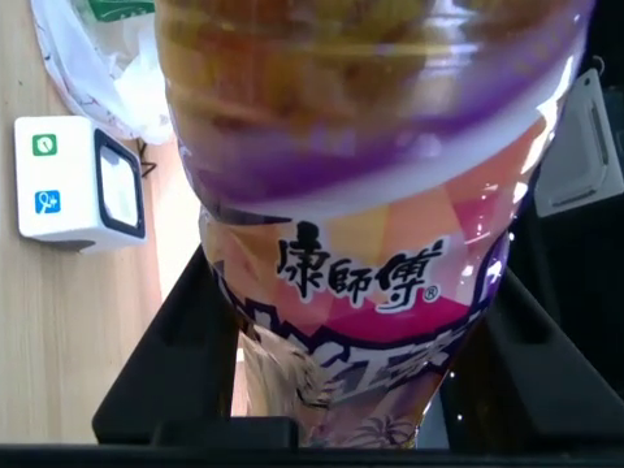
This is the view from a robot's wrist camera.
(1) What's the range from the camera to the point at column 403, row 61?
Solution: 0.051 m.
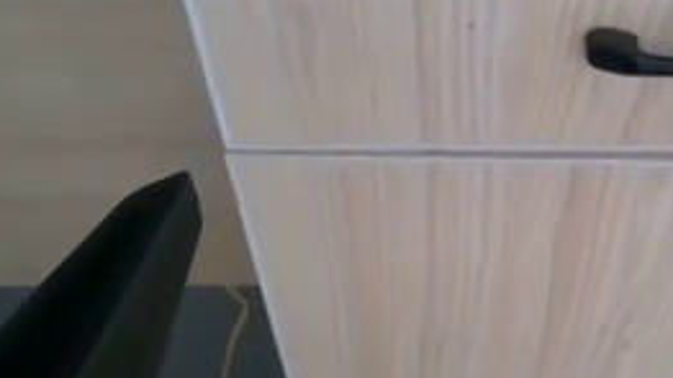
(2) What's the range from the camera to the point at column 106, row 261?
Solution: 0.103 m.
